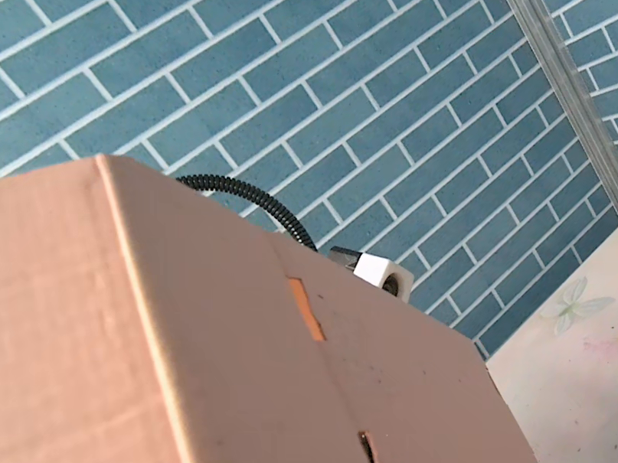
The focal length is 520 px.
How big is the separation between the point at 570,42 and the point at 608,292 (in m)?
0.37

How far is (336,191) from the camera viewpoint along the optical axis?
0.72m

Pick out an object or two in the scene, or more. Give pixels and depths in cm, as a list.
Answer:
- folded panel [121, 394]: 9.2 cm

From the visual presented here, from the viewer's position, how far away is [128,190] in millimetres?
125

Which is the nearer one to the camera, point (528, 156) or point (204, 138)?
point (204, 138)

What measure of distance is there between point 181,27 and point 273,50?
100 mm

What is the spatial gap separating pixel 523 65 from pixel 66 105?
58.9 centimetres

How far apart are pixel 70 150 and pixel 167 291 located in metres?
0.62

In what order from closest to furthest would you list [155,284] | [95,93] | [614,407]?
[155,284]
[614,407]
[95,93]

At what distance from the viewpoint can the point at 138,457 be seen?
8.4cm

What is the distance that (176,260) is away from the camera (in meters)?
0.12

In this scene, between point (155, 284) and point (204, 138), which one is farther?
point (204, 138)

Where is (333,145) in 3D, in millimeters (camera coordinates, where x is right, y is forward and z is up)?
(40, 721, 105)

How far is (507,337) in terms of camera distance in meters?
0.76

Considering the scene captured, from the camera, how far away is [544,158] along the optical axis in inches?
30.14

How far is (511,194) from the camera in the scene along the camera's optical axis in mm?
757

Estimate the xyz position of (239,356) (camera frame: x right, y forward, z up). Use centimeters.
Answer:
(-1.2, 10.9, -2.3)

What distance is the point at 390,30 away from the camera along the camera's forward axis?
73.3 cm
